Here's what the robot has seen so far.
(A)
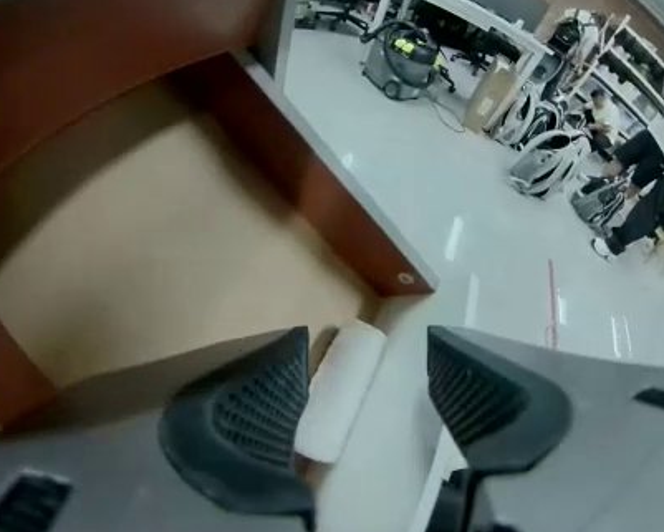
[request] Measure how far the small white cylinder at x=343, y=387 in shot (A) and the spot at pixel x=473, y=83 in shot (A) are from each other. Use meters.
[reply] Around 3.269 m.
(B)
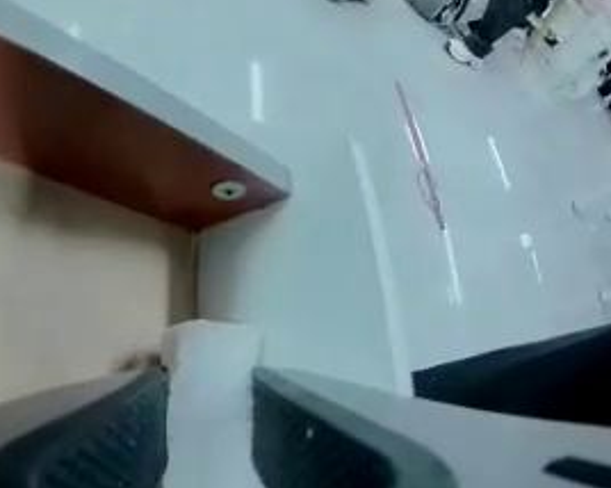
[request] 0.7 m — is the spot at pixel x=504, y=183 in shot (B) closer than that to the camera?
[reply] No
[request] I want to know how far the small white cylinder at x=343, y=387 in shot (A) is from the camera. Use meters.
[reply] Looks like 0.158 m.
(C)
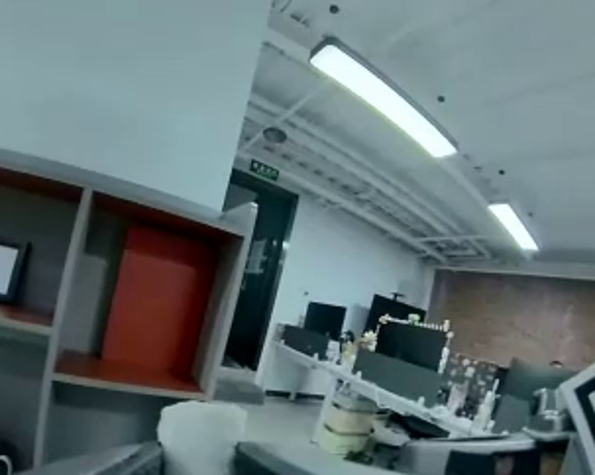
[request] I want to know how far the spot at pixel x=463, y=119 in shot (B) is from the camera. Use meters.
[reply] 1.487 m.
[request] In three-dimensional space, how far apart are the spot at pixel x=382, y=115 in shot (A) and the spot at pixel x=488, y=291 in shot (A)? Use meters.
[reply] It's about 1.155 m.
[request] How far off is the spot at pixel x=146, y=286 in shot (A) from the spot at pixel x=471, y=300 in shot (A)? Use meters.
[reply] Roughly 0.199 m in a straight line.
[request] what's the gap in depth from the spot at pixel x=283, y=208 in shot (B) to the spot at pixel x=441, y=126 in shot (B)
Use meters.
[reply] The gap is 1.223 m.
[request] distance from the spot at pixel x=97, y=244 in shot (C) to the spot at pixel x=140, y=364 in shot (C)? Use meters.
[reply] roughly 0.239 m
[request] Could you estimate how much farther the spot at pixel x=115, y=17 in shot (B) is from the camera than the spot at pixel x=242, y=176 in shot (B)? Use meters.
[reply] By about 0.660 m.
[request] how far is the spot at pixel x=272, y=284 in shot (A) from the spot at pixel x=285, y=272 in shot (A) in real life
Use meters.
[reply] Just about 0.012 m.
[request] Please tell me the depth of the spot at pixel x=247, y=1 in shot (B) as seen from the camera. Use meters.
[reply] I'd say 1.080 m.
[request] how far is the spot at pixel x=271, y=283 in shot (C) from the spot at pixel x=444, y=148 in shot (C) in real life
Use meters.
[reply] About 2.560 m, straight-line.
